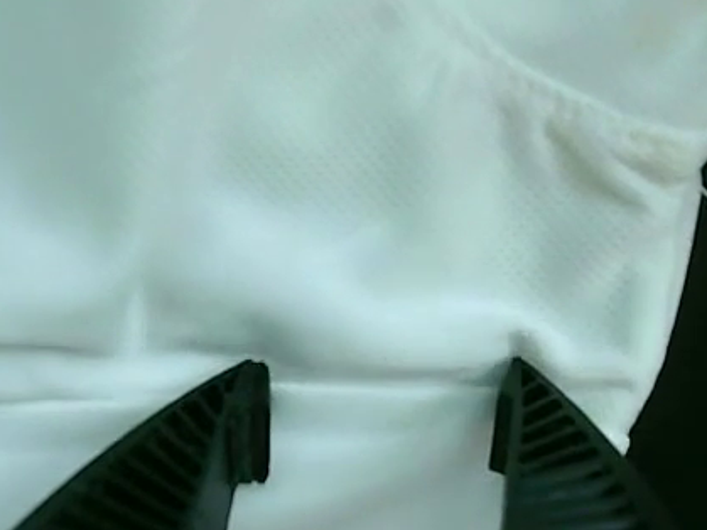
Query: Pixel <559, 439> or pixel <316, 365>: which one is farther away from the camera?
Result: Of pixel <559, 439> and pixel <316, 365>, the one sitting further away is pixel <316, 365>.
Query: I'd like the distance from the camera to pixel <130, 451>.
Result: Along the camera's viewing axis, pixel <130, 451> is 11.7 cm out.
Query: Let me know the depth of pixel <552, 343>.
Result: Seen from the camera, pixel <552, 343> lies at a depth of 14.6 cm.
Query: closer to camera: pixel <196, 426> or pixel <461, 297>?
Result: Of pixel <196, 426> and pixel <461, 297>, the camera is closer to pixel <196, 426>.
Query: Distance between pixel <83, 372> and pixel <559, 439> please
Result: A string stretched from pixel <83, 372> to pixel <559, 439> would measure 8.6 cm.
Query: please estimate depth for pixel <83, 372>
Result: Pixel <83, 372> lies at roughly 14.3 cm from the camera.
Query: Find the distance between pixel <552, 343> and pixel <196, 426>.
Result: Going straight from pixel <552, 343> to pixel <196, 426> covers 6.7 cm.
